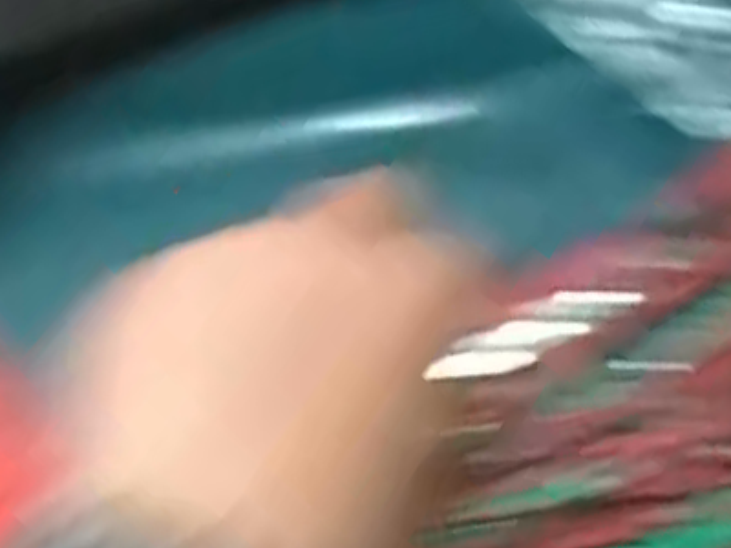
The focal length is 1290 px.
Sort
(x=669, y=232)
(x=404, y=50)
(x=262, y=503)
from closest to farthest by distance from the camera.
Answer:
1. (x=262, y=503)
2. (x=669, y=232)
3. (x=404, y=50)

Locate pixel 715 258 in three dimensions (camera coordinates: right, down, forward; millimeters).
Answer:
(109, -5, 400)

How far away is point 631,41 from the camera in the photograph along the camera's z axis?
0.44 metres

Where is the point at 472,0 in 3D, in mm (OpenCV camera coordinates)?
(37, -95, 450)

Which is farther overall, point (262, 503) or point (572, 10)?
point (572, 10)

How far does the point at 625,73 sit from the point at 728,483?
150mm

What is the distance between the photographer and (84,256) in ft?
1.45

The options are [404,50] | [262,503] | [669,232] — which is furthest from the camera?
[404,50]

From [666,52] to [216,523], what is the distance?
284 mm

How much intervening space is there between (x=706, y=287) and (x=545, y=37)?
0.357 feet

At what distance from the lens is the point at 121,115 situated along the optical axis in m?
0.48

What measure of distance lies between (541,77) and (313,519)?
0.25 meters

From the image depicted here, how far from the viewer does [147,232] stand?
0.45 meters

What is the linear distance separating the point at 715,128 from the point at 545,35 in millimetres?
66

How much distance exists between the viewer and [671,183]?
41.9cm

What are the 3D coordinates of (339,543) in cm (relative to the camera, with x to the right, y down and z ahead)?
(-0.5, 4.7, 22.5)

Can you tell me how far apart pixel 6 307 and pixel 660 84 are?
0.23 metres

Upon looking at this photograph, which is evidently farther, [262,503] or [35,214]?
[35,214]

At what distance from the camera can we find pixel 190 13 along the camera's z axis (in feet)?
1.55

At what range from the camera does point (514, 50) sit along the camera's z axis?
446 mm

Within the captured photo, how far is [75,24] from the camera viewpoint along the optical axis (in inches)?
18.69

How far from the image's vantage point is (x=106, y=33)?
47.7 centimetres
